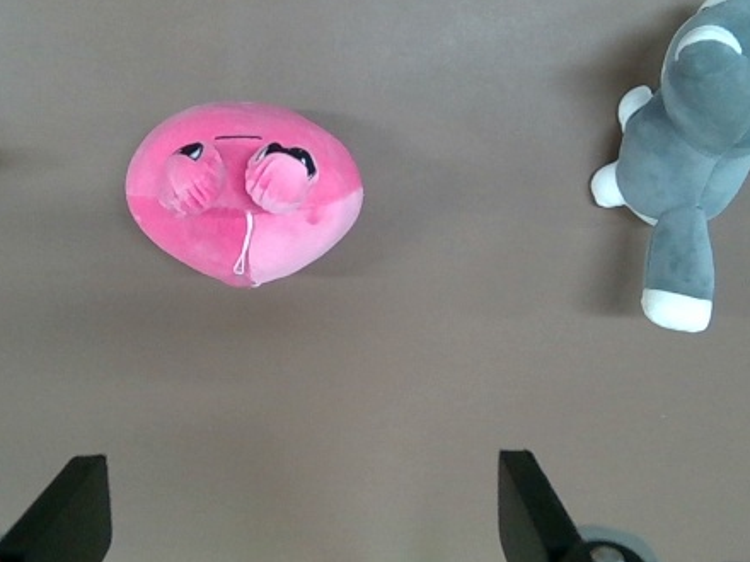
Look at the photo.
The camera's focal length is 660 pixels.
I need to point straight at the pink toy @ <246, 189>. How much left/right, how much up/down, in centimetres? Round it. Count left and up as positive. Answer: [6, 5]
How far away from the viewer does the pink toy @ <246, 189> sit, in centimetres? Round it. Answer: 45
